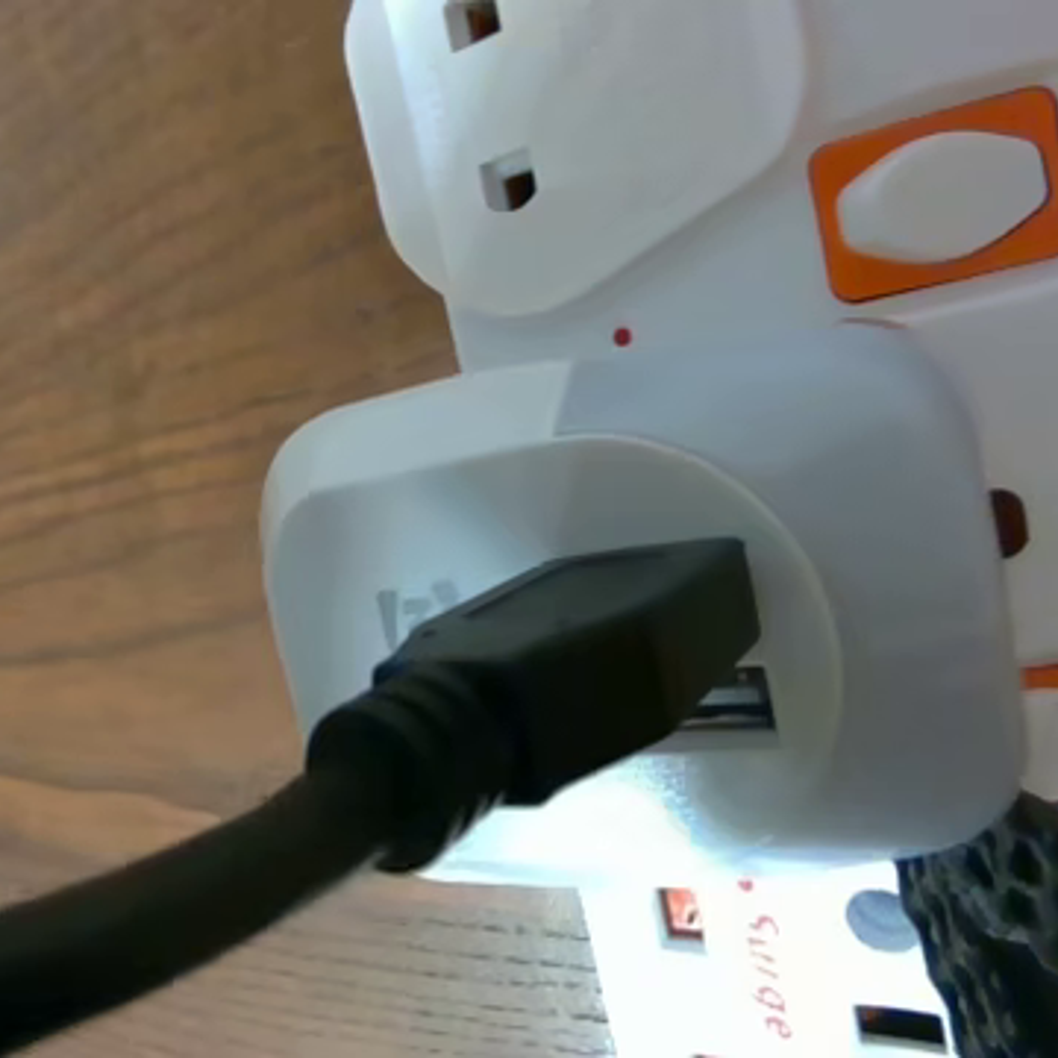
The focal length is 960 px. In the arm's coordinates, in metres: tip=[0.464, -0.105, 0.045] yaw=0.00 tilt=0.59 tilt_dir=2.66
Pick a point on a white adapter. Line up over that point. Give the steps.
White adapter: at (894, 559)
Where the gripper would land: (594, 704)
Error right in the picture ≈ 0.041 m
Error up in the picture ≈ 0.036 m
Picture right, in the arm's axes = (cos(yaw), sin(yaw)) = (cos(0.00), sin(0.00)) = (1.000, 0.000)
Picture up, in the arm's axes = (-sin(yaw), cos(yaw)) = (0.000, 1.000)
Move = error right × picture right + error up × picture up = 0.041 × (1.000, 0.000) + 0.036 × (0.000, 1.000) = (0.041, 0.036) m
Target = tip + move = (0.464, -0.105) + (0.041, 0.036) = (0.505, -0.069) m
Distance to move = √(0.041² + 0.036²) = 0.055 m
Already lined up (within 0.02 m)? 0.055 ≥ 0.02, so no
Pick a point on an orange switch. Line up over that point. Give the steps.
Orange switch: at (950, 201)
Where the gripper would land: (594, 704)
Error right in the picture ≈ 0.041 m
Error up in the picture ≈ 0.065 m
Picture right, in the arm's axes = (cos(yaw), sin(yaw)) = (cos(0.00), sin(0.00)) = (1.000, 0.000)
Picture up, in the arm's axes = (-sin(yaw), cos(yaw)) = (0.000, 1.000)
Move = error right × picture right + error up × picture up = 0.041 × (1.000, 0.000) + 0.065 × (0.000, 1.000) = (0.041, 0.065) m
Target = tip + move = (0.464, -0.105) + (0.041, 0.065) = (0.505, -0.040) m
Distance to move = √(0.041² + 0.065²) = 0.077 m
Already lined up (within 0.02 m)? 0.077 ≥ 0.02, so no
